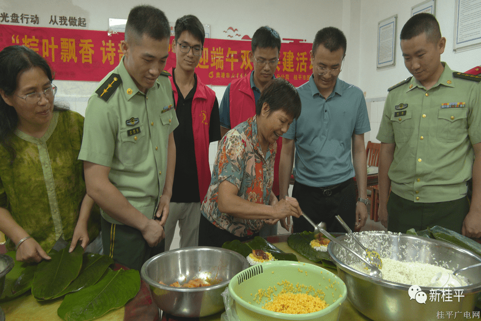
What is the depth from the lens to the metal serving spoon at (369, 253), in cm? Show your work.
Edges: (335, 217), (382, 263)
Actual size parallel to the image plane ~ 23.4 cm
Apparent size = sqrt((382 - 335)**2 + (263 - 217)**2) = 66 px
Focal length ~ 320 px
Distance = focal length * actual size / apparent size = 320 * 23.4 / 66 = 113.5 cm
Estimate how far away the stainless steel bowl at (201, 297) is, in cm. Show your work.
Edges: (141, 267), (248, 266)
Actual size parallel to the image plane ~ 35.9 cm
Apparent size = sqrt((248 - 141)**2 + (267 - 266)**2) = 107 px
Distance = focal length * actual size / apparent size = 320 * 35.9 / 107 = 107.4 cm
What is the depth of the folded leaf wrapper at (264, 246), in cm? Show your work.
Edges: (222, 247), (292, 253)
Actual size parallel to the image plane ~ 29.2 cm
Apparent size = sqrt((292 - 222)**2 + (253 - 247)**2) = 70 px
Distance = focal length * actual size / apparent size = 320 * 29.2 / 70 = 133.5 cm
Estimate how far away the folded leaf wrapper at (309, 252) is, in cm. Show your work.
Edges: (288, 237), (336, 267)
Actual size parallel to the image plane ~ 24.5 cm
Apparent size = sqrt((336 - 288)**2 + (267 - 237)**2) = 57 px
Distance = focal length * actual size / apparent size = 320 * 24.5 / 57 = 137.5 cm
